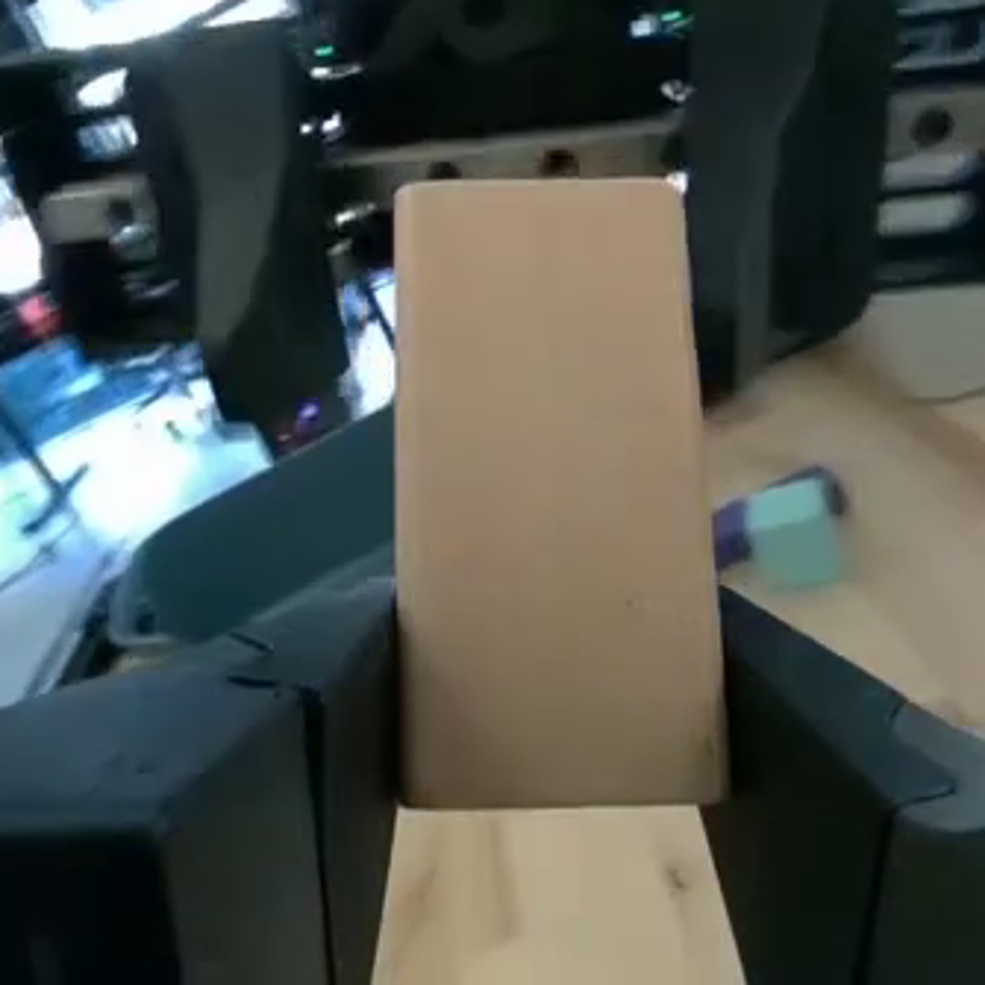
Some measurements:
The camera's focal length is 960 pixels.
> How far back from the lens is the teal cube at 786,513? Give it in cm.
38.1
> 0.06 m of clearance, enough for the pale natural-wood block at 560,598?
Yes
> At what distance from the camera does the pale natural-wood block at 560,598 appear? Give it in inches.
3.4
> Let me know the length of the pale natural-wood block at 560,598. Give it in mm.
60
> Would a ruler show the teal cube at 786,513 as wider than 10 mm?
Yes
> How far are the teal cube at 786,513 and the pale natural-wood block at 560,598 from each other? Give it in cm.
32.0
